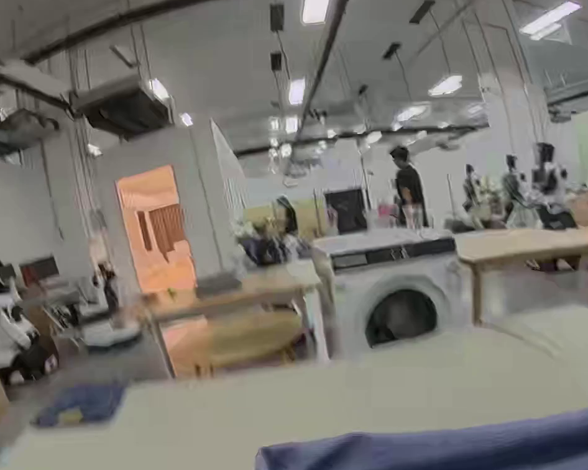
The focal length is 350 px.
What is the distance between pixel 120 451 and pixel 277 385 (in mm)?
425

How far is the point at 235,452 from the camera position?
22.67 inches

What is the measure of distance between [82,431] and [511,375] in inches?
42.73

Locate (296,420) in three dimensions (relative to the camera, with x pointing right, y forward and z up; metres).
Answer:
(0.012, 0.672, -0.388)

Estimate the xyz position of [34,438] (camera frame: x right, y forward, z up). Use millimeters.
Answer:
(-671, 628, -486)

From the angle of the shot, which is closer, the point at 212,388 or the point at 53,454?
the point at 53,454

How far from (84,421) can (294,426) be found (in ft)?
1.859

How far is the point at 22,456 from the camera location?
1.798ft

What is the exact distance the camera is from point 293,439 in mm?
603

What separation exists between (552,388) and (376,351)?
506 millimetres

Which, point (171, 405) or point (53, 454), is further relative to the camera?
point (171, 405)

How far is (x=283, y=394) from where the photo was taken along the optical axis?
0.795 metres

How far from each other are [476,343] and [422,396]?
0.346 meters

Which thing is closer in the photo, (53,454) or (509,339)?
(53,454)

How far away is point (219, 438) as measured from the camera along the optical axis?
62.5cm

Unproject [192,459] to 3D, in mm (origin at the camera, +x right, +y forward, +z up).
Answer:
(-192, 558, -425)

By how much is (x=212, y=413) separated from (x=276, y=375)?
0.223 meters

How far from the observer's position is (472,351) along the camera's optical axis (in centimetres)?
89.1

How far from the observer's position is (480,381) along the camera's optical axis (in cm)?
72.5

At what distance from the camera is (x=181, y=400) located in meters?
0.808

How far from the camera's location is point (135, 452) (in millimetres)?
582
